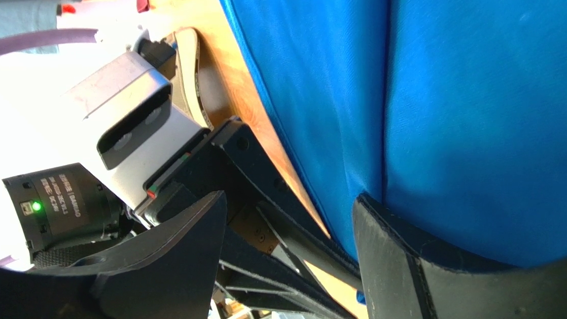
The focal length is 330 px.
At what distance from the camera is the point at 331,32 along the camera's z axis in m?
0.113

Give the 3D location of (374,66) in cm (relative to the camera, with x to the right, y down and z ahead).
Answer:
(2.9, -3.0, 10.5)

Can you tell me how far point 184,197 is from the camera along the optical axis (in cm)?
16.3

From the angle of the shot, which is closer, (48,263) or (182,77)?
(48,263)

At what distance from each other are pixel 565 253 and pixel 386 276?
0.140 feet

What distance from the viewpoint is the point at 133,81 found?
14.3 cm

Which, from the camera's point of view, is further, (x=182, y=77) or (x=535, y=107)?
(x=182, y=77)

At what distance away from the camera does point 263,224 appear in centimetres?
20.8

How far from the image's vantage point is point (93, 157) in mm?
153

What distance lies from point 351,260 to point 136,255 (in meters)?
0.131

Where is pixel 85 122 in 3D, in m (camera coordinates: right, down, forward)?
(-0.084, -0.016, 0.139)

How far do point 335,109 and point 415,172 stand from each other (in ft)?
0.132

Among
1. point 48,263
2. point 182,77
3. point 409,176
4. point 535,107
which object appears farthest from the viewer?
point 182,77

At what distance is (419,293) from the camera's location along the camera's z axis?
0.227 ft

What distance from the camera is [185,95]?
394 mm

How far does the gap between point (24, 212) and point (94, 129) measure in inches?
3.66

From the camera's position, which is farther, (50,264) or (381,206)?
(50,264)

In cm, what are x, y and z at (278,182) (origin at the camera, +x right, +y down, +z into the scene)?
(-0.3, 1.3, 19.1)

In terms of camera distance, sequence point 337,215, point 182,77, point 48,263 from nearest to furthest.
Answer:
1. point 337,215
2. point 48,263
3. point 182,77

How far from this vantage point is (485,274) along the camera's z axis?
0.045 meters

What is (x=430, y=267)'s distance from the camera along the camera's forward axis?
0.064m

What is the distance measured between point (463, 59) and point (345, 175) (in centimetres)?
8.0

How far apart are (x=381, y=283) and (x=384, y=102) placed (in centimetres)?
6.0
